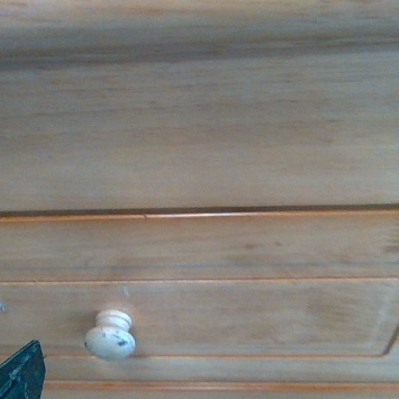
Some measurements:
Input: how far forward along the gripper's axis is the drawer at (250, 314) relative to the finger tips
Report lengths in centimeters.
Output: Approx. 9.9 centimeters.
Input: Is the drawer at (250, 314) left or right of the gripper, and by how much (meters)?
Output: Roughly 0.024 meters to the right.
